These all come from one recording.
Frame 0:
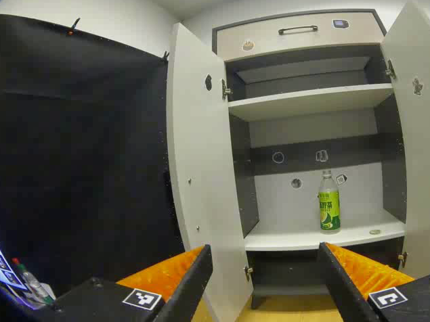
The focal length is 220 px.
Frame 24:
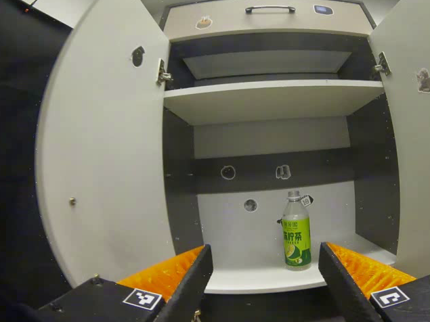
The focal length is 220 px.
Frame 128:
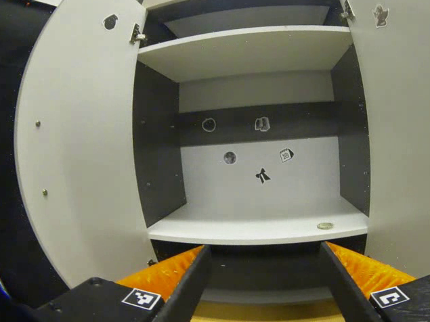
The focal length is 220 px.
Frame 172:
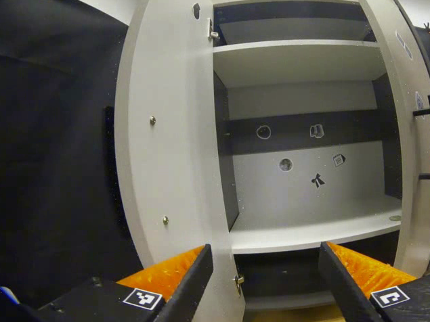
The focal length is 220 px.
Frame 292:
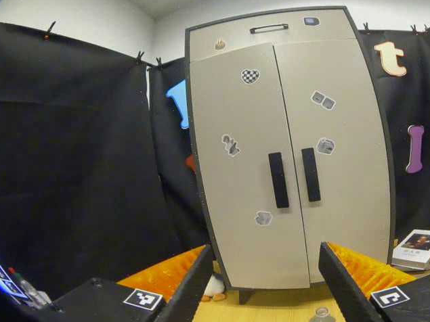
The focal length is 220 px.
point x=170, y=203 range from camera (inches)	52.4
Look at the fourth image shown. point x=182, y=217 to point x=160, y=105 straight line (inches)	5.0
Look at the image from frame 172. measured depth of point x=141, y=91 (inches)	6.3
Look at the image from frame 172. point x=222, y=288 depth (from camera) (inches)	11.6
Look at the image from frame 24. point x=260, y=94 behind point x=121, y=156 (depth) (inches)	5.7
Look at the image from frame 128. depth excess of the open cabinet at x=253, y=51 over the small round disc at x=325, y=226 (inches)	2.3
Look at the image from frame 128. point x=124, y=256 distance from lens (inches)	13.9
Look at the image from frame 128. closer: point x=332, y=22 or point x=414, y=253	point x=414, y=253
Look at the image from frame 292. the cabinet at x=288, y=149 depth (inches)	18.1
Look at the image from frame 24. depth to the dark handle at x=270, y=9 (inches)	14.7
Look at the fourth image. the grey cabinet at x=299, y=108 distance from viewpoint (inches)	23.7
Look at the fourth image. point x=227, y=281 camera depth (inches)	12.9
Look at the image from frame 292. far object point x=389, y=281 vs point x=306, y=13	point x=306, y=13
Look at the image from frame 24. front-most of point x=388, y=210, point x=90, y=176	point x=90, y=176
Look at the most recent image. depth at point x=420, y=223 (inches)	28.8
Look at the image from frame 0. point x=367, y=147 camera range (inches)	25.2
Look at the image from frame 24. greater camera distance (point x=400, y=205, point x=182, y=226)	point x=182, y=226
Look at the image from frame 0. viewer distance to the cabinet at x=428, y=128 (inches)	10.5
